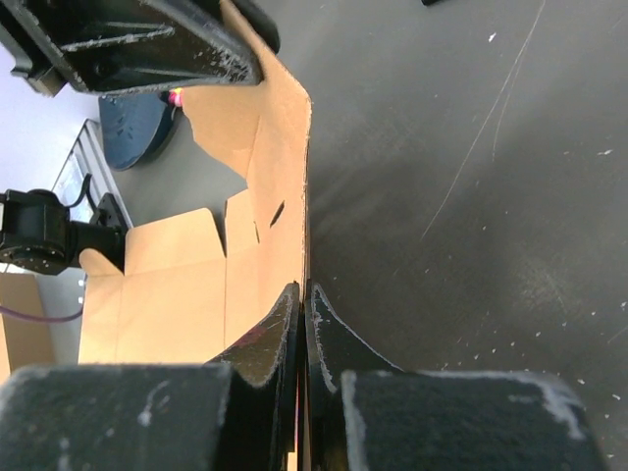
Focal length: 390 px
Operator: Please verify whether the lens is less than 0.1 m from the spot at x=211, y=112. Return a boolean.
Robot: false
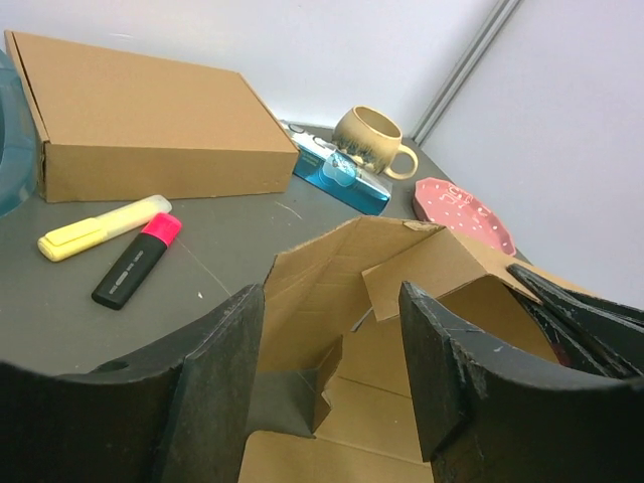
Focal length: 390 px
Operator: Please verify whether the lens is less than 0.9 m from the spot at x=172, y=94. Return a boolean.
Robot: true
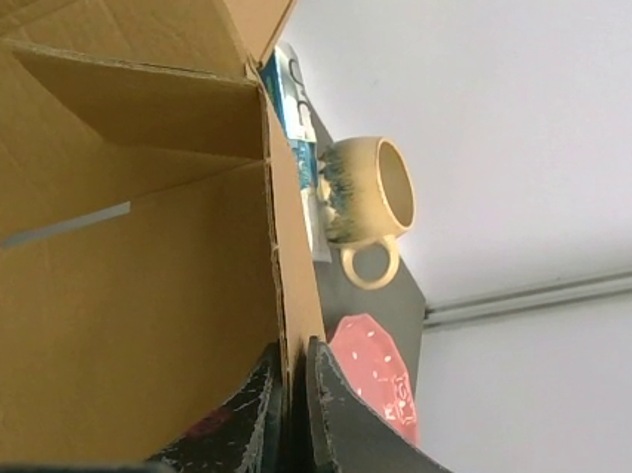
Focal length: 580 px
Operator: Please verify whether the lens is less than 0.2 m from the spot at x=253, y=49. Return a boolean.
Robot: false
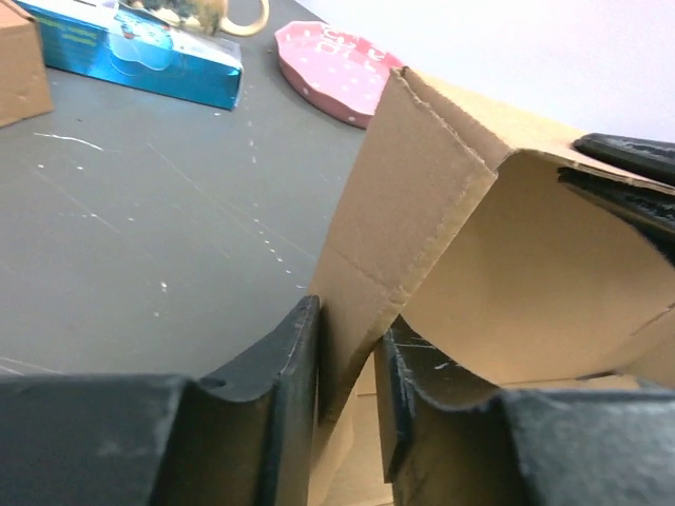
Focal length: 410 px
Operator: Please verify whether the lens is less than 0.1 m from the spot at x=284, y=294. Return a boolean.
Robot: false
